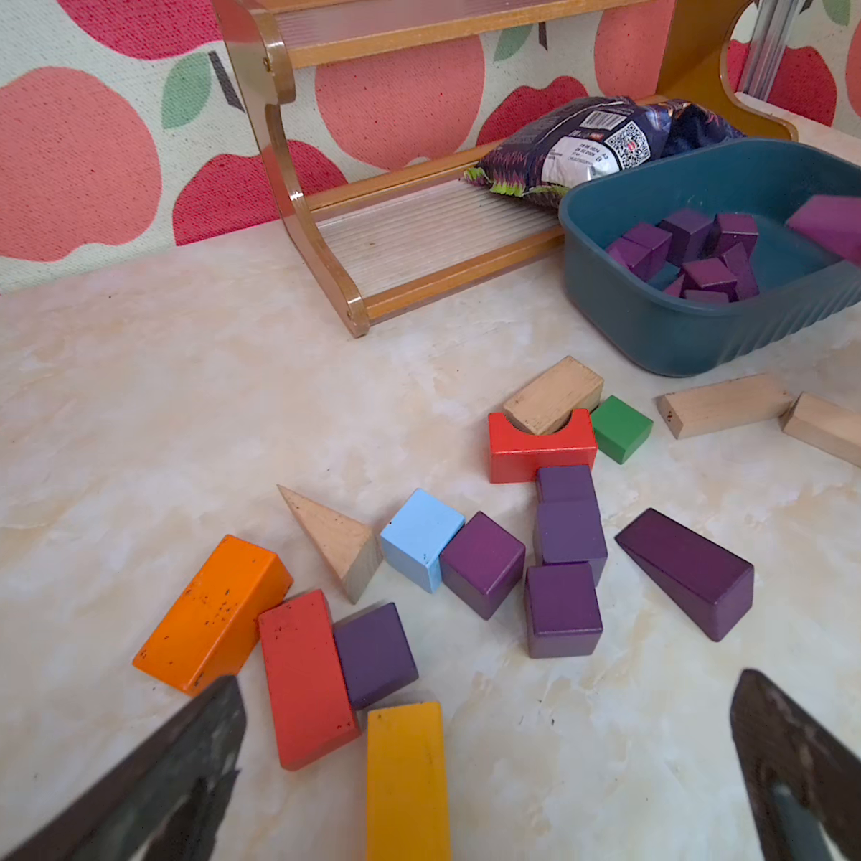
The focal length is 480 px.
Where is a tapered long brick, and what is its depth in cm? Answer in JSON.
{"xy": [688, 574], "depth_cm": 22.7}
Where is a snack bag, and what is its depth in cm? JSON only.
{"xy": [590, 140], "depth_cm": 39.5}
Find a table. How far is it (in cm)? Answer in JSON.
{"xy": [26, 486], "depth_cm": 28.4}
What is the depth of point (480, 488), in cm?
27.8
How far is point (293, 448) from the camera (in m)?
0.298
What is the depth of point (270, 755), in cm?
19.9
